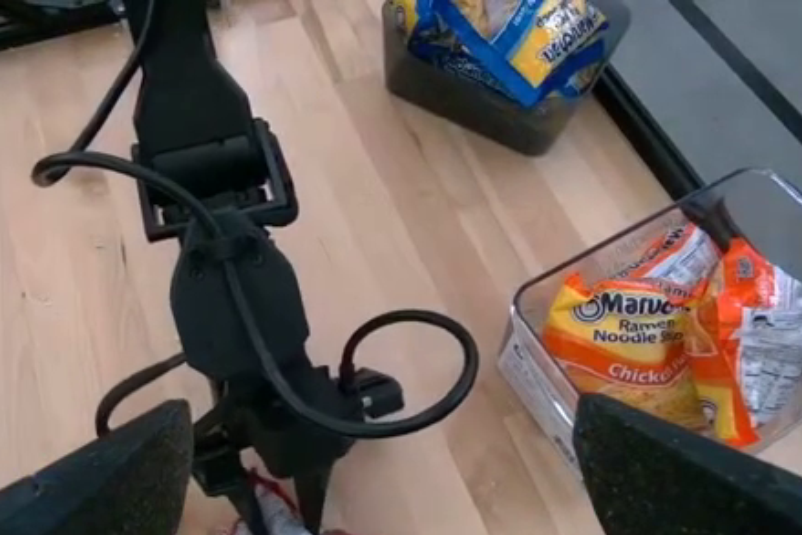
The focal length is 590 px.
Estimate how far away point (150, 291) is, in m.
0.498
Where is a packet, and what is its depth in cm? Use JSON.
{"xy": [751, 335], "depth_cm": 34.4}
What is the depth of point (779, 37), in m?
1.836
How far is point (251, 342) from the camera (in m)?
0.277
